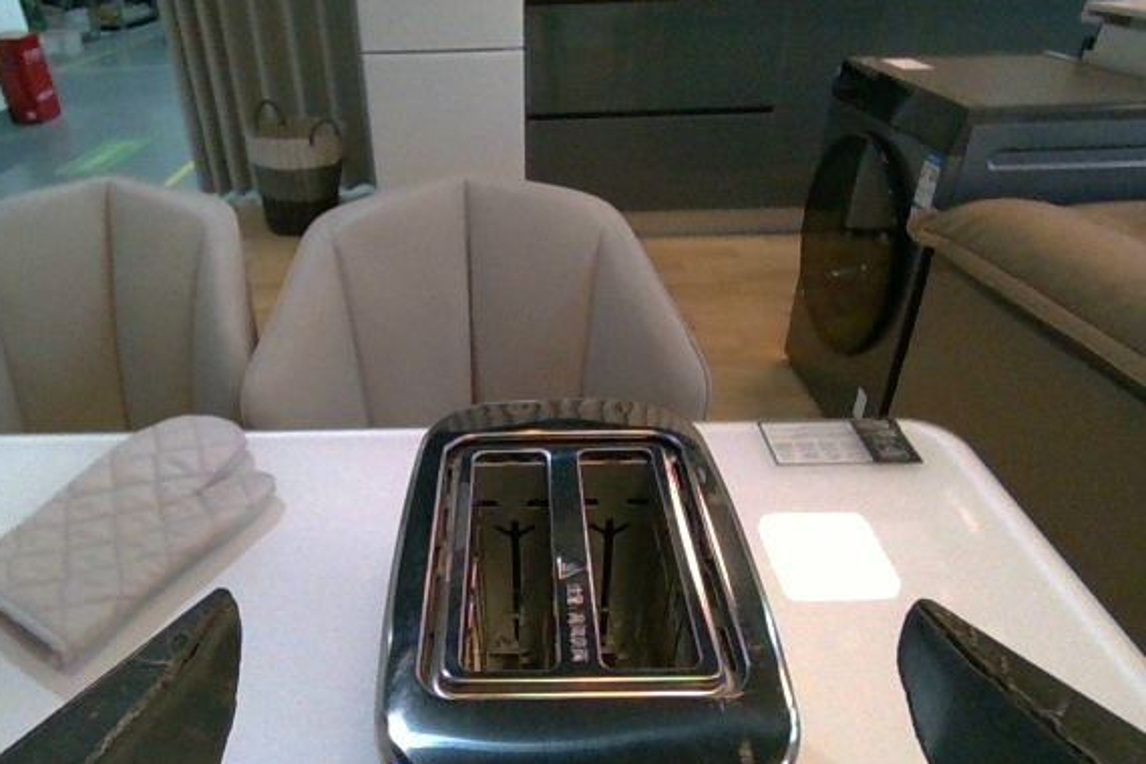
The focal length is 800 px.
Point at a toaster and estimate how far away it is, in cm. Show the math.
Position in the image: (590, 734)
Endpoints: (383, 658), (783, 658)
Span in the image = 783 - 383 = 400 px
Real span ≈ 14.9 cm
Depth = focal length * real span / span in the image = 800 * 14.9 / 400 = 29.8 cm
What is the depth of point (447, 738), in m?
0.271
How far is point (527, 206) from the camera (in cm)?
90.8
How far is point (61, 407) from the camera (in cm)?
100.5
